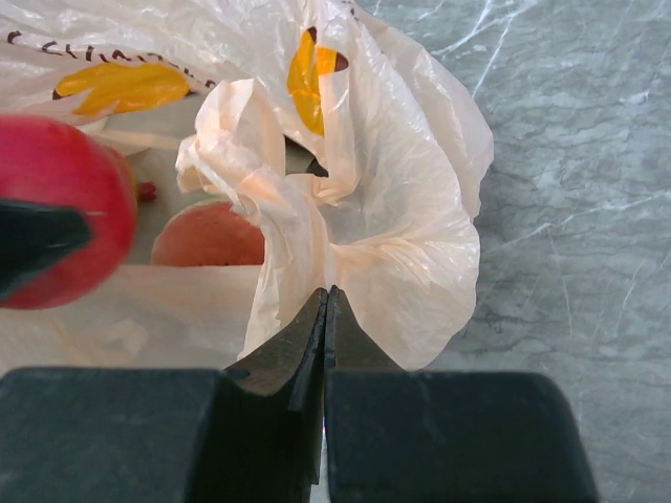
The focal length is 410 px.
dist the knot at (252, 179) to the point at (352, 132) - 49 millimetres
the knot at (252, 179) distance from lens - 141 millimetres
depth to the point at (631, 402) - 229 millimetres
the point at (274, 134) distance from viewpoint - 161 millimetres
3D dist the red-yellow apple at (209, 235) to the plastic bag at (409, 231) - 143 millimetres
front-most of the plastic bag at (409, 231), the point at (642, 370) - the plastic bag at (409, 231)
